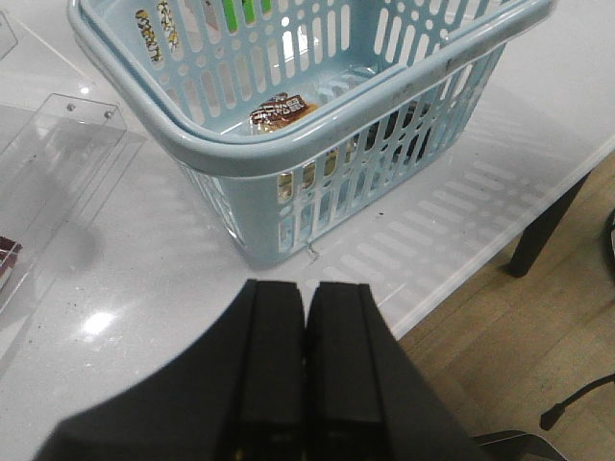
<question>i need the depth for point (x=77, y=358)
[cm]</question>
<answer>about 36.6 cm</answer>
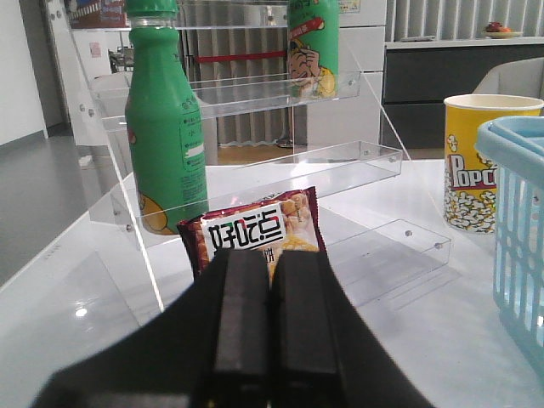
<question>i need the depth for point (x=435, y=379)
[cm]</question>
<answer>about 34.2 cm</answer>
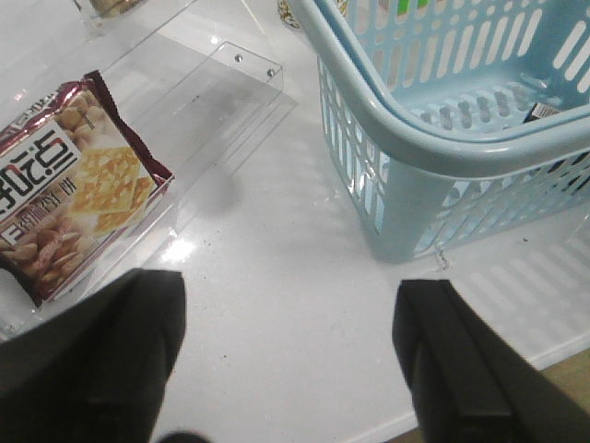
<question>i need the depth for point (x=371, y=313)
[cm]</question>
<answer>about 36.2 cm</answer>
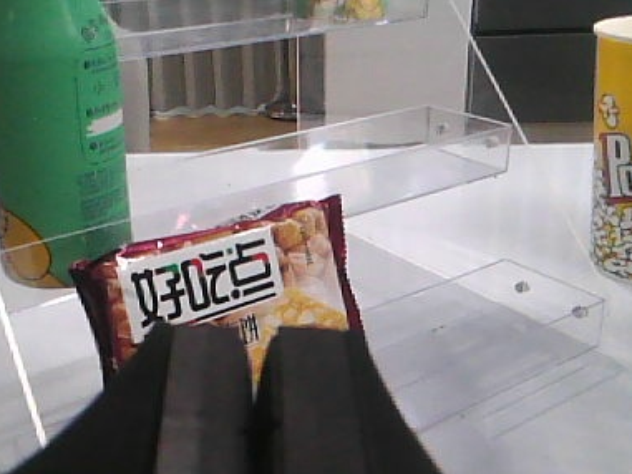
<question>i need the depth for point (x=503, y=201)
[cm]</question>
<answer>about 77.6 cm</answer>
